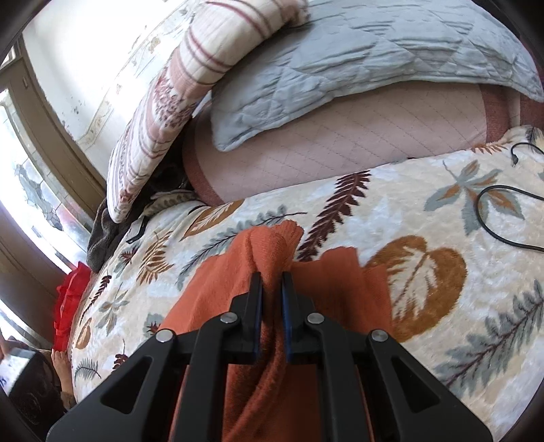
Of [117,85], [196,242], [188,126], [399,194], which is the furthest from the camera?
[117,85]

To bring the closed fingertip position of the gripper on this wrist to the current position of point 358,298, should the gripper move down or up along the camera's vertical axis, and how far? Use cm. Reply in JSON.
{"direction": "down", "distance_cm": 3.3}

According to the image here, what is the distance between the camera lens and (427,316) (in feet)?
0.462

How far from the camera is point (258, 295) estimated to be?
96mm

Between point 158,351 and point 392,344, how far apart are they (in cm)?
8.5

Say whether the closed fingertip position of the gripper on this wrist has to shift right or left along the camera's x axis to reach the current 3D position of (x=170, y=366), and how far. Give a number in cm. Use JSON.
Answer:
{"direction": "left", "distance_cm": 3.6}

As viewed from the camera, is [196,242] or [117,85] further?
[117,85]

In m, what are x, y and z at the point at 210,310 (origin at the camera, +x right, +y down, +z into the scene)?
(-0.036, 0.053, 0.118)

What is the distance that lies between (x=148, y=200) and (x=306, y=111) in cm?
54.8

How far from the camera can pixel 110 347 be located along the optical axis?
29.4 cm

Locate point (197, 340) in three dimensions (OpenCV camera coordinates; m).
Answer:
(-0.026, 0.042, 0.063)

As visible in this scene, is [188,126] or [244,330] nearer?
[244,330]

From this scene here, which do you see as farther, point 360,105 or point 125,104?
point 125,104

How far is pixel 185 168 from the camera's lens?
522mm

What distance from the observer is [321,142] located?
34.5cm

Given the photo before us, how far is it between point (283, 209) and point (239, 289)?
0.797 feet

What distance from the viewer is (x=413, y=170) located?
267mm

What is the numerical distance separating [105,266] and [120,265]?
0.166m

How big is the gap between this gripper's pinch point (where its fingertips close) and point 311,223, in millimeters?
182

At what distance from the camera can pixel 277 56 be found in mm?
217

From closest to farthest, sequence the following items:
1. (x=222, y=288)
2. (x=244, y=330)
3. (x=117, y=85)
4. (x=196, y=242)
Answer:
1. (x=244, y=330)
2. (x=222, y=288)
3. (x=196, y=242)
4. (x=117, y=85)

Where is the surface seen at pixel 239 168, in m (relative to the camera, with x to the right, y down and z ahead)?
(-0.065, -0.120, 0.435)

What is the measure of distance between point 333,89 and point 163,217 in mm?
522

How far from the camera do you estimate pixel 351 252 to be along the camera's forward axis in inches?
8.37

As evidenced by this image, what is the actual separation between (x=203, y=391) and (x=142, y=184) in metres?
0.465

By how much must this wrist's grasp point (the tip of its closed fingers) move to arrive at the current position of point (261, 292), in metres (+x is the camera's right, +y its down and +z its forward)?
(-0.005, -0.002, -0.027)

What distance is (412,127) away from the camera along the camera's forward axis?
26.7 cm
